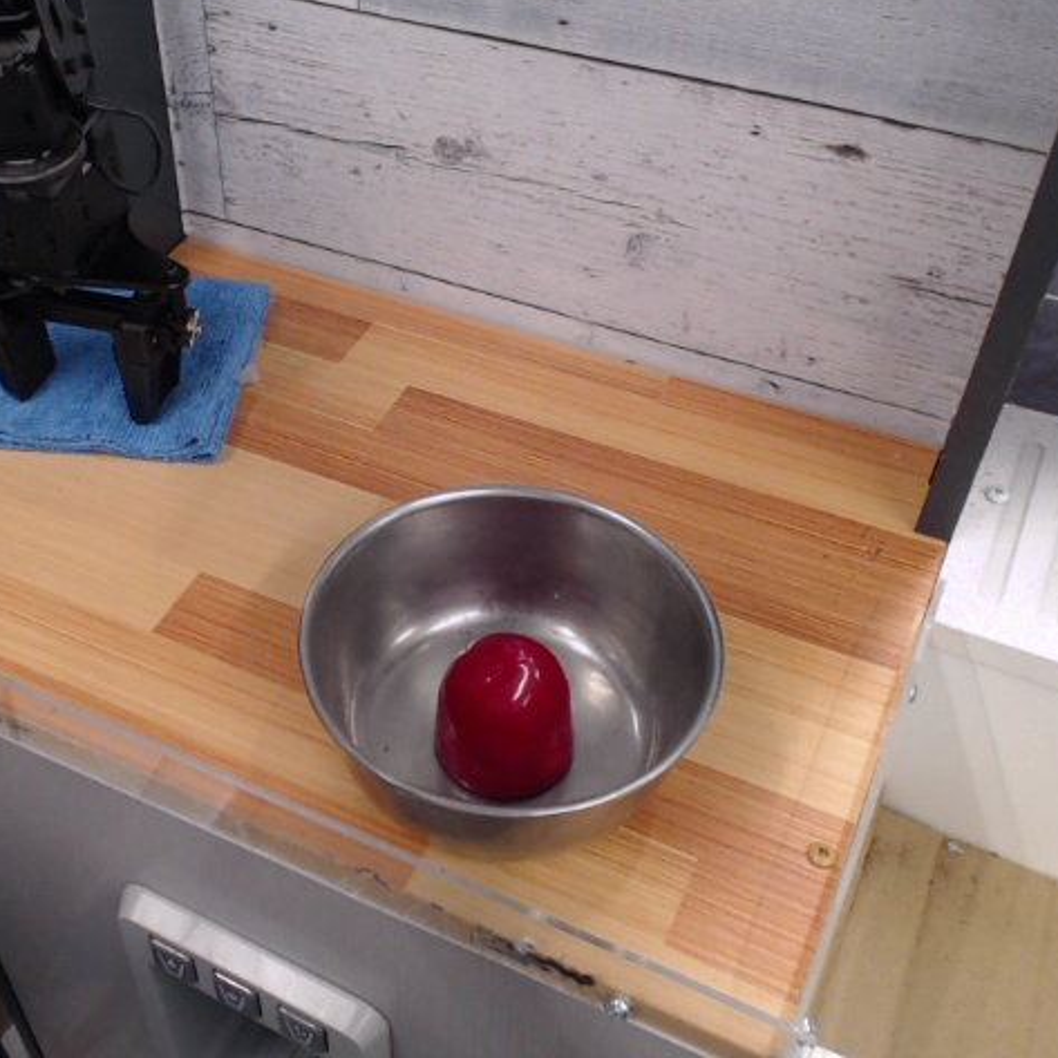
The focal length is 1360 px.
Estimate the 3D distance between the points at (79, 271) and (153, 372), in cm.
4.5
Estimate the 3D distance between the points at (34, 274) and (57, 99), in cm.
6.5
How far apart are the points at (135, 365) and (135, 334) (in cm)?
1.6
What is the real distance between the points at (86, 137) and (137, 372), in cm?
8.5
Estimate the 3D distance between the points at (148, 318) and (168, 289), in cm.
1.6
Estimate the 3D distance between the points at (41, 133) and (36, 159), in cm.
1.1
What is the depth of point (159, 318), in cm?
49.0
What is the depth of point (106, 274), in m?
0.481
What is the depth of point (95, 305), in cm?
49.8
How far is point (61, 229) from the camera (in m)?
0.464
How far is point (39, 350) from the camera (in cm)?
54.1
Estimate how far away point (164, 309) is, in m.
0.492
